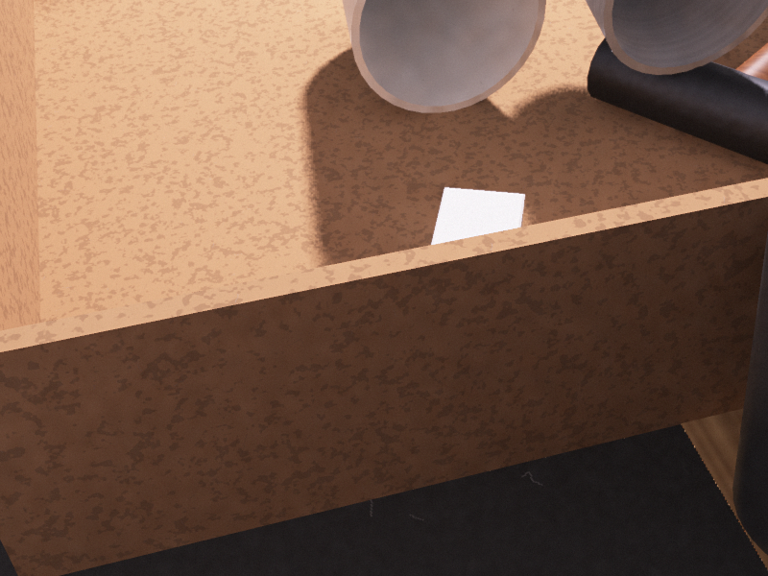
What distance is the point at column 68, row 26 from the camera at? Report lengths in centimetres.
~45.1 cm
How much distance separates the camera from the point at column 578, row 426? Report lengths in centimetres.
~26.0 cm
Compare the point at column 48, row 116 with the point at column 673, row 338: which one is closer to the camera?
The point at column 673, row 338
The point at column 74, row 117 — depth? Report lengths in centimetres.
~39.3 cm
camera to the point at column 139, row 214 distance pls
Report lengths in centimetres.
~34.4 cm
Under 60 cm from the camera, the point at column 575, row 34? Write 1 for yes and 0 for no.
1
